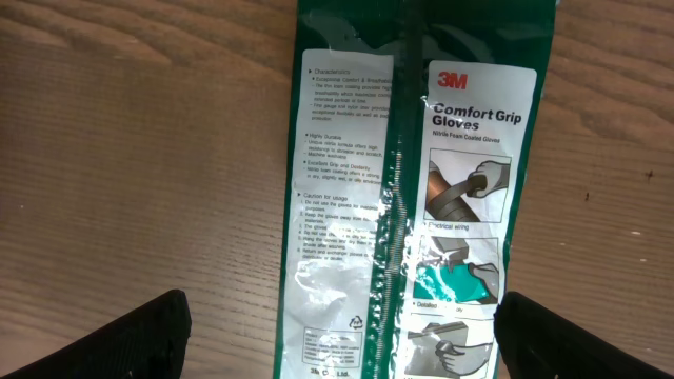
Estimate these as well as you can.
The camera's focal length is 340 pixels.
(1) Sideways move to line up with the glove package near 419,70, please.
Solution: Right: 4.3 cm.
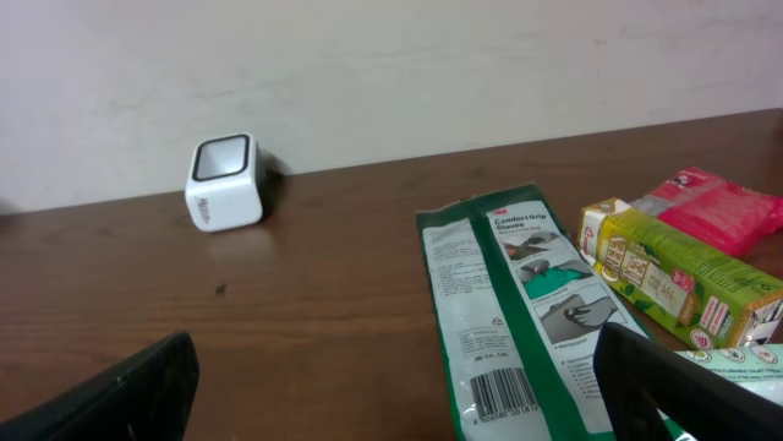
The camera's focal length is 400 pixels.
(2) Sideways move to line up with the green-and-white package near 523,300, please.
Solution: Right: 10.5 cm.
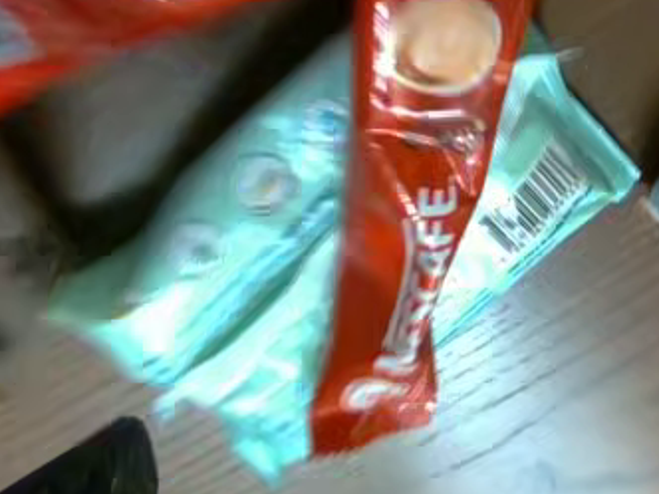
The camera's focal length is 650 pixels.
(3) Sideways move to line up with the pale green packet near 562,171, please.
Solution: Right: 3.1 cm.
